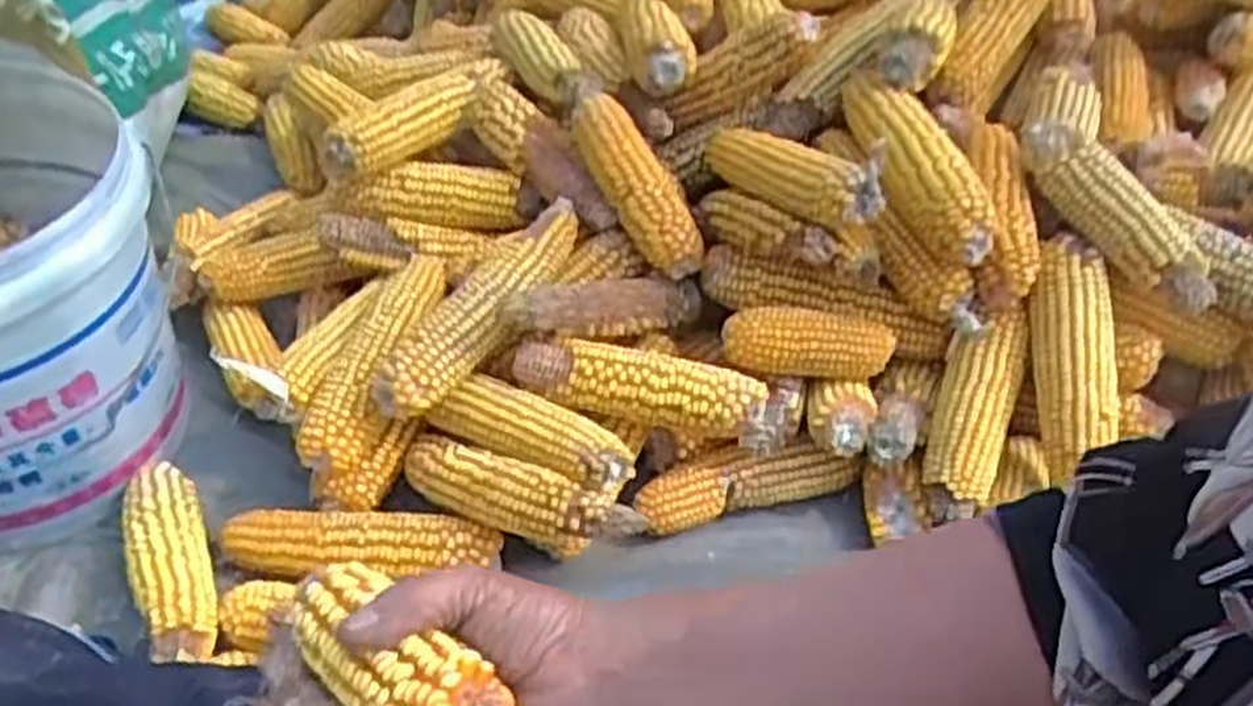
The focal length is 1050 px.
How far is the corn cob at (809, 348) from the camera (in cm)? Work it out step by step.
Edge pixels: (720, 337), (896, 349)
True size ≈ 12.4 cm
Size in the image = √((896 − 720)² + (349 − 337)²) = 176 px
Depth = focal length × true size ÷ size in the image = 1050 × 12.4 ÷ 176 = 74.0 cm
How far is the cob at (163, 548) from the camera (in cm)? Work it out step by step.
Edge pixels: (154, 459), (185, 661)
True size ≈ 13.3 cm
Size in the image = √((185 − 154)² + (661 − 459)²) = 204 px
Depth = focal length × true size ÷ size in the image = 1050 × 13.3 ÷ 204 = 68.5 cm
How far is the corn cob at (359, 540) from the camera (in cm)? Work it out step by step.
Edge pixels: (217, 543), (503, 543)
True size ≈ 19.5 cm
Size in the image = 503 − 217 = 286 px
Depth = focal length × true size ÷ size in the image = 1050 × 19.5 ÷ 286 = 71.6 cm
